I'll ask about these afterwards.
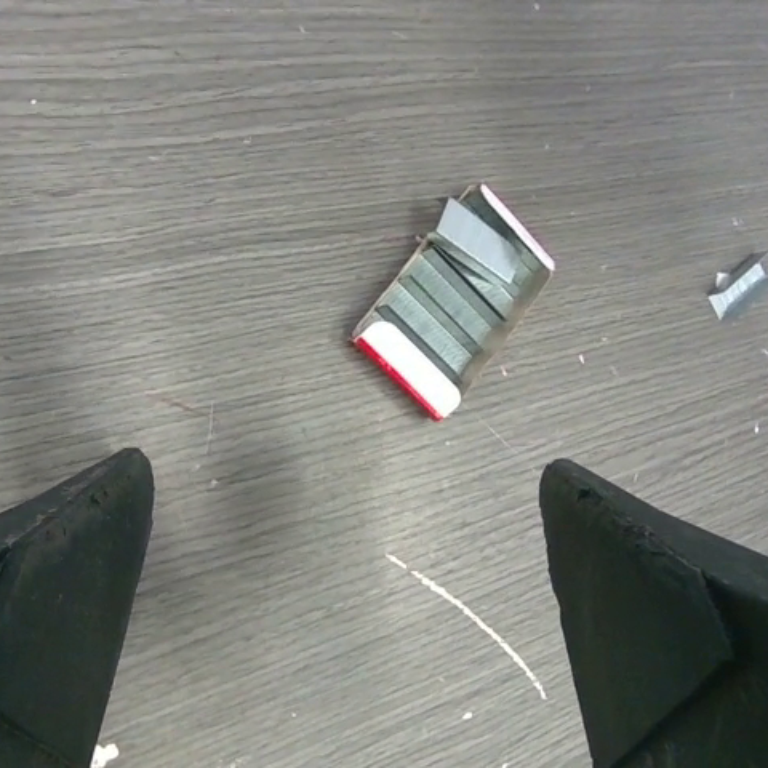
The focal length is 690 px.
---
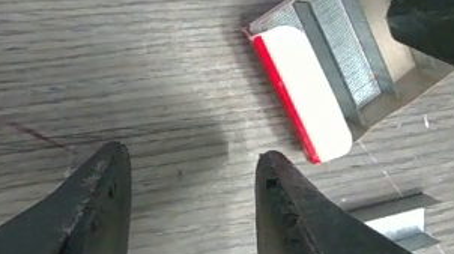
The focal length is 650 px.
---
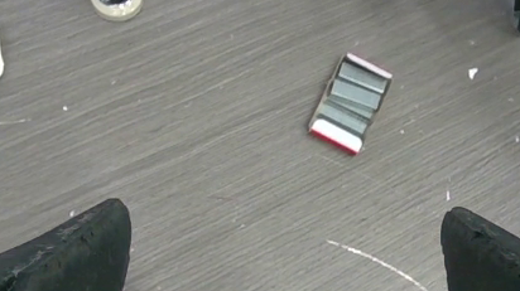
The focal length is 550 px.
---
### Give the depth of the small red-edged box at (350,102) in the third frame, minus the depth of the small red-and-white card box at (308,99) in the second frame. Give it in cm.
25.0

